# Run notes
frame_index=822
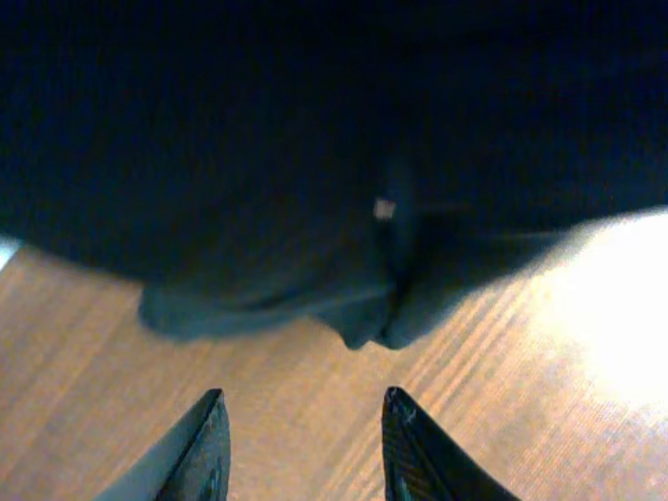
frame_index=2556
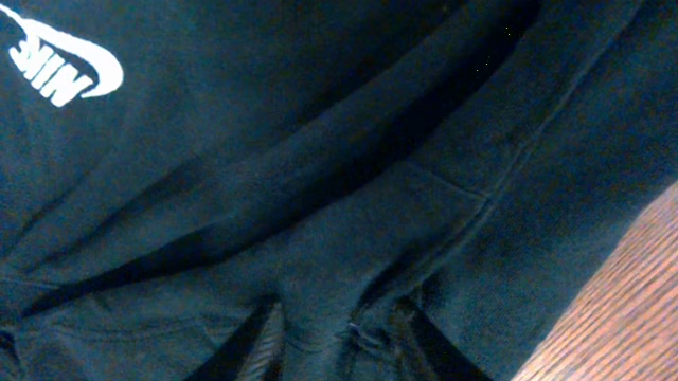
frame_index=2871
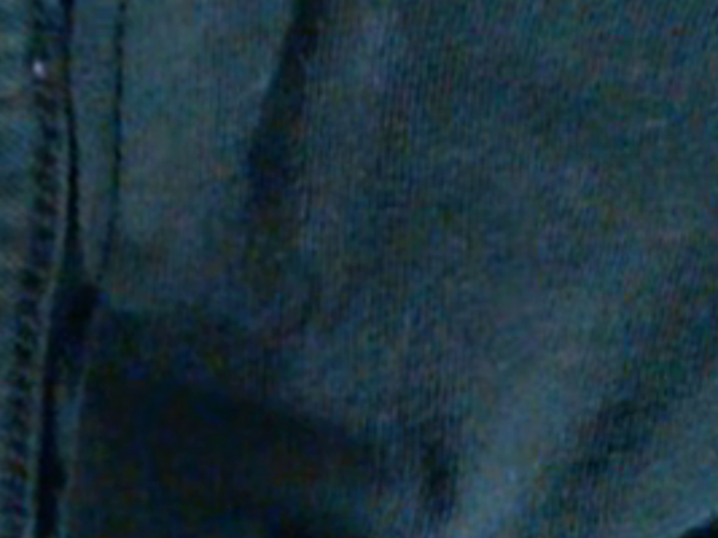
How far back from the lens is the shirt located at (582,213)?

0.088 m

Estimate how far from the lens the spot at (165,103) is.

0.081 m

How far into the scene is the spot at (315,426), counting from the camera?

0.090 m

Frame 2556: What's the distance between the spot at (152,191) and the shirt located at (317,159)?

0.056 m

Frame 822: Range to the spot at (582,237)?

0.362 m

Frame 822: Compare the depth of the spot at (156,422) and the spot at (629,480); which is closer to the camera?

The spot at (629,480)

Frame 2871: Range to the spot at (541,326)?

0.090 m

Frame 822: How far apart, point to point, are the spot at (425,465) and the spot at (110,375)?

0.409 m

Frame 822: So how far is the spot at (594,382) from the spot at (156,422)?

0.353 m

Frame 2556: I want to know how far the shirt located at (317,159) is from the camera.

0.101 m

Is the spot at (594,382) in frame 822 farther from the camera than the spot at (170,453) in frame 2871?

Yes

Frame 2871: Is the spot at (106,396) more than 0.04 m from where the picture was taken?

Yes

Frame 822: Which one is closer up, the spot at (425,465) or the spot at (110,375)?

The spot at (425,465)

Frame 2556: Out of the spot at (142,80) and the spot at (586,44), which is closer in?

The spot at (586,44)

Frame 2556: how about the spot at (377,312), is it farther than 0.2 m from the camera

No

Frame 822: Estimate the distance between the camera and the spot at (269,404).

0.372 m

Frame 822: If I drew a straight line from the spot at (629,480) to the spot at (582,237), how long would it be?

0.176 m

